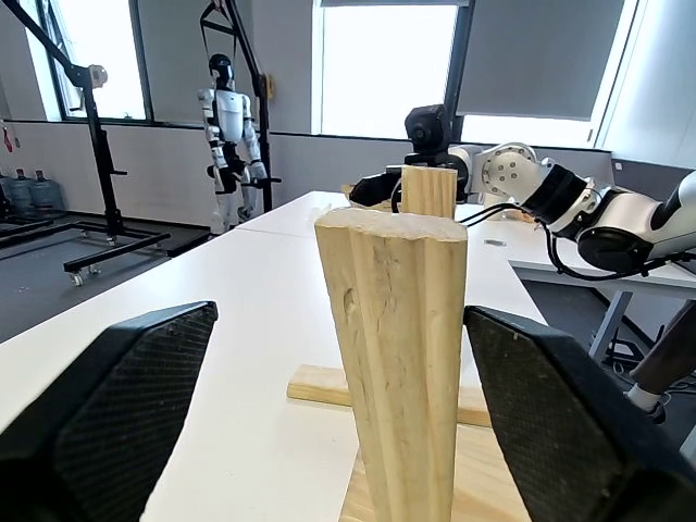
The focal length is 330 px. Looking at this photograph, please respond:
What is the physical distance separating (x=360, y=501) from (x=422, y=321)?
8.20 inches

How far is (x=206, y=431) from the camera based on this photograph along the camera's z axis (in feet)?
0.96

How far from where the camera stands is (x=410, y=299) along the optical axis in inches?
3.38

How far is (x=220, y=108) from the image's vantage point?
194.2 cm

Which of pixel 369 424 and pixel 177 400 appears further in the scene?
pixel 369 424

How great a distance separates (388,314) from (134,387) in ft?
0.19

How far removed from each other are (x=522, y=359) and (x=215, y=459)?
0.27m

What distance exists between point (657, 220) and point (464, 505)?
12.89 inches

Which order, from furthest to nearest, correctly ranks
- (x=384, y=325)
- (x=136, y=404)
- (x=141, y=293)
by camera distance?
(x=141, y=293)
(x=384, y=325)
(x=136, y=404)

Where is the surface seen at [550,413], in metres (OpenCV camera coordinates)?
(0.038, 0.024, 0.062)

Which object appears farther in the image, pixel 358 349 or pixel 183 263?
pixel 183 263

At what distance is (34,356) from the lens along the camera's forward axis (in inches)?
14.53

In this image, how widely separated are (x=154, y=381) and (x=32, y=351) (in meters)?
0.45

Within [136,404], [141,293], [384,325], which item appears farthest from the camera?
[141,293]

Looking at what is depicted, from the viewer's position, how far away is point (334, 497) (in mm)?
244

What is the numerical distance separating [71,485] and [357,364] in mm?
68

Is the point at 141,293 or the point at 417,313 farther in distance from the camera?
the point at 141,293

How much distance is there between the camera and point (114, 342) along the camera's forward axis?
0.215 ft

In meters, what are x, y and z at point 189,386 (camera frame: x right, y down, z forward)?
(-0.041, 0.027, 0.087)

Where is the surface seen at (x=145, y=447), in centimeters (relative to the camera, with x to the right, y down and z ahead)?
(-4.2, 3.4, 6.9)

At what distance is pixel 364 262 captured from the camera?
0.278 feet

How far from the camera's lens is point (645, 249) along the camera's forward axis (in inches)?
13.29

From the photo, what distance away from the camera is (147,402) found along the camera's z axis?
68 mm
